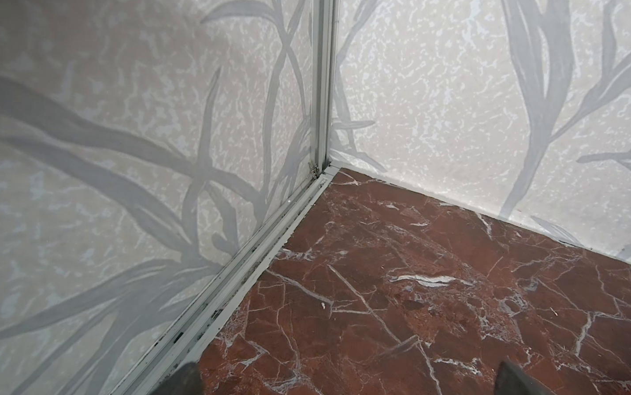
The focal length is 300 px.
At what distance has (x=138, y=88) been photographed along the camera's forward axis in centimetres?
29.4

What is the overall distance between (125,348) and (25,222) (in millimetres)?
186

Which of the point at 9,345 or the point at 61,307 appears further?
the point at 61,307

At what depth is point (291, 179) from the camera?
0.61m

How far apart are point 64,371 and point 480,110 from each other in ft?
2.02

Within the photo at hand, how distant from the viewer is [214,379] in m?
0.32

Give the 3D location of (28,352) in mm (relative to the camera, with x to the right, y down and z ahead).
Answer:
(-240, 123, 275)

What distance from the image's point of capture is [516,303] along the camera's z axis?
1.266ft

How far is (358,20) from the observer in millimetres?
496

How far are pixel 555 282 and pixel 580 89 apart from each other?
26.9 cm

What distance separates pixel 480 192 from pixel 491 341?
28.3cm

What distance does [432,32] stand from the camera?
45.3 cm

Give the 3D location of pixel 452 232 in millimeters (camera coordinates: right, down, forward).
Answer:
(237, 57, 486)

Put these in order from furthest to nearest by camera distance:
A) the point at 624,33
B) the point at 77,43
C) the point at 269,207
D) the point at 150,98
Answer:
the point at 269,207, the point at 624,33, the point at 150,98, the point at 77,43

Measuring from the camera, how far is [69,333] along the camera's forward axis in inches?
11.89

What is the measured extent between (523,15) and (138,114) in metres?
0.49

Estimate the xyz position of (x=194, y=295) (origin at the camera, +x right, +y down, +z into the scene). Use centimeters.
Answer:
(-16.9, 13.1, 44.3)

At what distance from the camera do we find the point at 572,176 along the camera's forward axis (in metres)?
0.45

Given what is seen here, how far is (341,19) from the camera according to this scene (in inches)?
20.01

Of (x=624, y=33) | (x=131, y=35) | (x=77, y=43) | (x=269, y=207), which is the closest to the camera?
(x=77, y=43)

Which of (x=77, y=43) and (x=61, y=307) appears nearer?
(x=77, y=43)

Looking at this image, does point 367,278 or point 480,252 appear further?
point 480,252

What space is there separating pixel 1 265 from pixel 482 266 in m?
0.53
